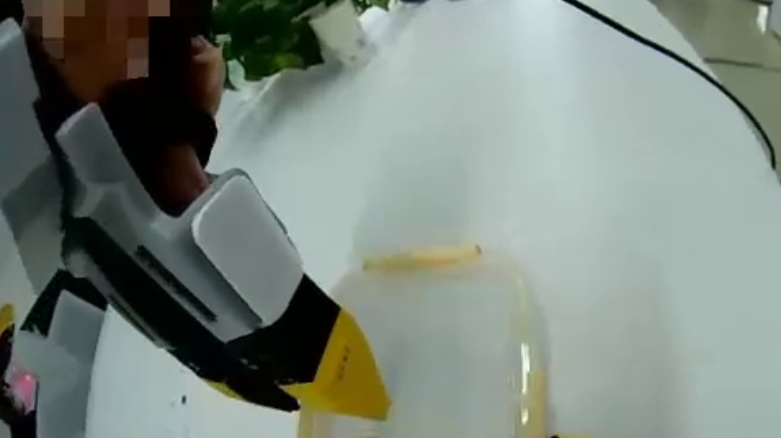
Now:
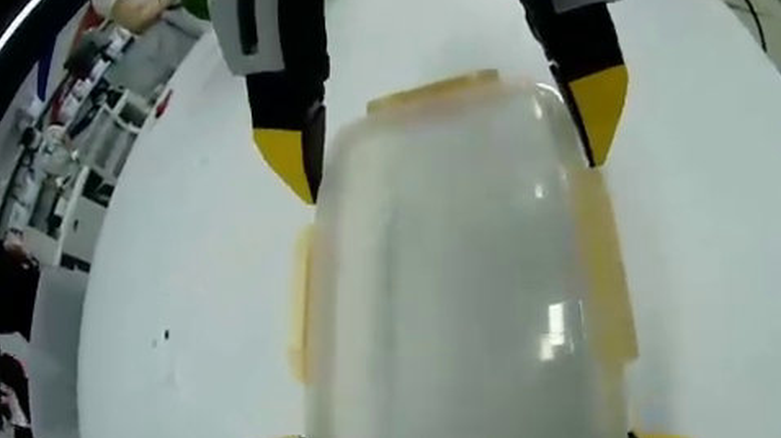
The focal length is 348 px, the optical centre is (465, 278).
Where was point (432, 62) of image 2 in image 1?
[431, 183]
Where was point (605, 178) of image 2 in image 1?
[574, 331]
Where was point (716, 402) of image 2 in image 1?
out of view
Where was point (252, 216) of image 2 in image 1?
hidden
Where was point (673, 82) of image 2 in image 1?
[662, 214]
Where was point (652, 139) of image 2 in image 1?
[628, 286]
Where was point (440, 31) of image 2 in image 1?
[442, 144]
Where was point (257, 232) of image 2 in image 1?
hidden
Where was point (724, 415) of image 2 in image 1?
out of view
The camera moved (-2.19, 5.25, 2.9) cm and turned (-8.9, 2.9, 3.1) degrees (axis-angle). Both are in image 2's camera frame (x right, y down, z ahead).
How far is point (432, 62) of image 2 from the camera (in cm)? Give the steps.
Match in image 1: (431, 183)
Lens distortion: too large to triangulate
Depth by eye ≈ 24.5 cm
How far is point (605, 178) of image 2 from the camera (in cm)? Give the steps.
Match in image 1: (574, 331)
Lens distortion: too large to triangulate
Depth by eye ≈ 17.7 cm
